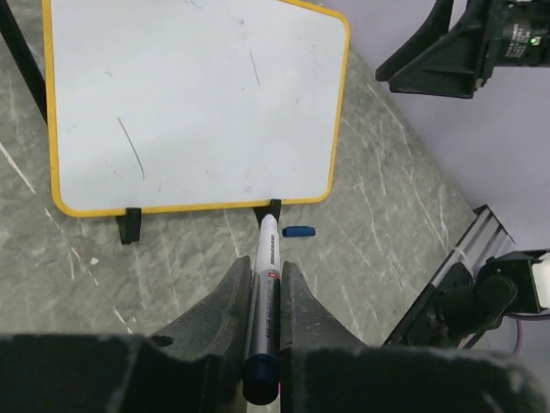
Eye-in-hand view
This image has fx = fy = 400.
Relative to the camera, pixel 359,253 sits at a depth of 0.520 metres.
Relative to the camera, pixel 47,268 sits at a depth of 0.329 metres.
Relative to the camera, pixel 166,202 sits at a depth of 0.379 metres.
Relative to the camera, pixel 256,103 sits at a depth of 0.408 metres.
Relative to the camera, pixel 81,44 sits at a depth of 0.313 metres.
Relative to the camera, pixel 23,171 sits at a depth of 0.353 metres.
